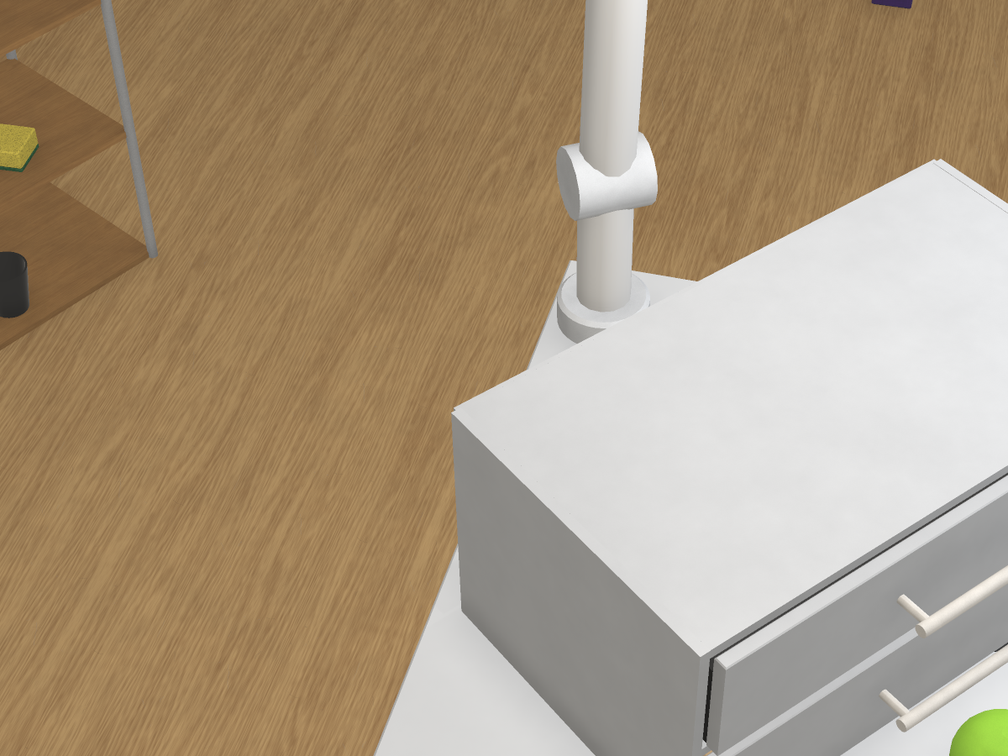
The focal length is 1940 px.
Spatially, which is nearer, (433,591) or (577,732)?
(577,732)

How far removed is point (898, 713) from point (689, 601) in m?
0.242

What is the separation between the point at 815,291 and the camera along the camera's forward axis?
154.4 centimetres

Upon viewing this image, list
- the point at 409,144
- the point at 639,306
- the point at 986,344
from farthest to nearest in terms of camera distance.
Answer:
the point at 409,144 > the point at 639,306 > the point at 986,344

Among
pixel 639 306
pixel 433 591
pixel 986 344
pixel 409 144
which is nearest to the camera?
pixel 986 344

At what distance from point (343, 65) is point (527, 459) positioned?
2.222 m

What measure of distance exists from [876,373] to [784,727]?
27.9cm

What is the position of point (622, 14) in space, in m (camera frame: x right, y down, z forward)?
(0.096, -0.297, 1.582)

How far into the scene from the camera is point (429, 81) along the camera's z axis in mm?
3481

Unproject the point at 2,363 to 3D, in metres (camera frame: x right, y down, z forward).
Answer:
(-0.768, -0.023, 2.965)

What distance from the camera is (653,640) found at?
1.330 m

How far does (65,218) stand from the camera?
320.0 cm

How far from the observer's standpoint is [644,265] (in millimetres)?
3104

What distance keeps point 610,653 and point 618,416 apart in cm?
17.7

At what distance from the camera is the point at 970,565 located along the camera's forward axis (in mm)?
1434

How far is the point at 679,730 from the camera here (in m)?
1.357

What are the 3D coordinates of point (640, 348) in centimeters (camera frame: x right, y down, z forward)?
(10.6, -2.3, 149.9)

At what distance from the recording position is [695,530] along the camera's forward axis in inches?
53.64

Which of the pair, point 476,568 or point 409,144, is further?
point 409,144

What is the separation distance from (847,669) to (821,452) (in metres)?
0.159

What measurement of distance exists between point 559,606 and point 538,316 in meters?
1.604

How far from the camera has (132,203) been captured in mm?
3243
